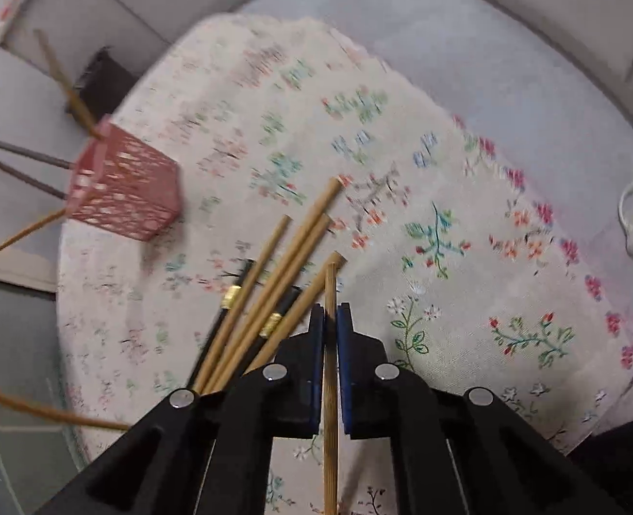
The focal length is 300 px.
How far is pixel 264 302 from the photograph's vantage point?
20.4 cm

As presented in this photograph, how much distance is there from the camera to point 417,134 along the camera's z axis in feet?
0.589

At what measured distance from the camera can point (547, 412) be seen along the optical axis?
0.117m

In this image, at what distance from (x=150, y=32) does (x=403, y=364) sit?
127.7 cm

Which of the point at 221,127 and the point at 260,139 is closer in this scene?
the point at 260,139

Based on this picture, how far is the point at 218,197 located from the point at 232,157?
3.9cm

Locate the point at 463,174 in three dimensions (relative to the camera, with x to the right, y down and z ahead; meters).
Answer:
(0.091, -0.051, 0.164)

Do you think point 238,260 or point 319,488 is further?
point 238,260

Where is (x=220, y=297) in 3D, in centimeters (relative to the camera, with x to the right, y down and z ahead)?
(-7.6, 3.2, 22.7)

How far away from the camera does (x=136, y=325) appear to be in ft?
0.889

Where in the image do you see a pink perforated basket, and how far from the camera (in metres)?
(123,190), 0.207 metres

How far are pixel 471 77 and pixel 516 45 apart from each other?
0.536ft

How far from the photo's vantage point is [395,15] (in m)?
0.534

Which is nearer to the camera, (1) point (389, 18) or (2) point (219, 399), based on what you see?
(2) point (219, 399)

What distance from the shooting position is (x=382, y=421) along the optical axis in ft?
0.223

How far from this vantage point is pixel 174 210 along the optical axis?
0.261 metres

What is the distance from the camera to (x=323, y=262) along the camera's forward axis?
196 mm

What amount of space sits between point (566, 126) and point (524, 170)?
14.1cm
